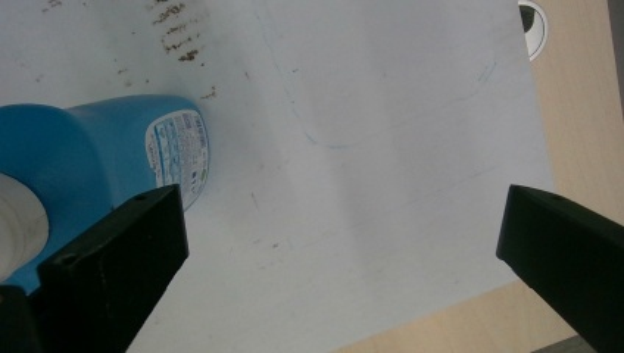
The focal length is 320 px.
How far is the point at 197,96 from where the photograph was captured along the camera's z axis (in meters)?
0.26

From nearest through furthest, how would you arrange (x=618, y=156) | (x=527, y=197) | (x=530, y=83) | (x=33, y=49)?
1. (x=527, y=197)
2. (x=33, y=49)
3. (x=530, y=83)
4. (x=618, y=156)

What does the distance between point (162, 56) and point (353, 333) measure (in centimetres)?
31.0

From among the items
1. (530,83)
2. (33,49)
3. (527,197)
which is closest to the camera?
(527,197)

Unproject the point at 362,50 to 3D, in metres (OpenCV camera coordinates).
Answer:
(0.042, -0.103, 0.261)

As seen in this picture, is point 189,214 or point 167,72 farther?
point 189,214

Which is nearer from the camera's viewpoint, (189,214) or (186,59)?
(186,59)

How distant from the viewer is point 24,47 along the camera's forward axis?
0.805 feet

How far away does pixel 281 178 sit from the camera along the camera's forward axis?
28.3cm

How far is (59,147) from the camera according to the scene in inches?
4.46

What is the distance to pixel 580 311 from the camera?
7.1cm

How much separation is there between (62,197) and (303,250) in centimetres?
21.4

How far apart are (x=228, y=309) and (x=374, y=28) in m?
0.29

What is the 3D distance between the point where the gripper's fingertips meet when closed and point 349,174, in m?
0.17

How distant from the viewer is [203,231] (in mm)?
290

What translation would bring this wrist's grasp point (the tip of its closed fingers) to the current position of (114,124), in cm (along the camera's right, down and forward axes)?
(-9.4, -2.9, 2.5)

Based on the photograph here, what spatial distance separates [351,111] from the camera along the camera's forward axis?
0.27 metres

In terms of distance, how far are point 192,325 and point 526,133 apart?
0.36m

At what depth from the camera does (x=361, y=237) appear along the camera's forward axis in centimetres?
30.0

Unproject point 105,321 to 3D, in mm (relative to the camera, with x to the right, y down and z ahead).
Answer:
(-40, 28, 62)

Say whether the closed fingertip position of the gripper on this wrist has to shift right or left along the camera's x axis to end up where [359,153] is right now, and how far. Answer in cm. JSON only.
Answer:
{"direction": "right", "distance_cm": 3.4}

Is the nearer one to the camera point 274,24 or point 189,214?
point 274,24

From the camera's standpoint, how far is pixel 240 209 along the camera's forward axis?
0.29 m

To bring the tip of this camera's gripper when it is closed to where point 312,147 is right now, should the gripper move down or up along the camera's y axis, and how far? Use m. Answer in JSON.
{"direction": "up", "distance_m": 0.031}

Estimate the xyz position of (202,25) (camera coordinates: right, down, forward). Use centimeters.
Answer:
(-8.5, -11.8, 24.9)

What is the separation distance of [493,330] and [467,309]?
0.04m
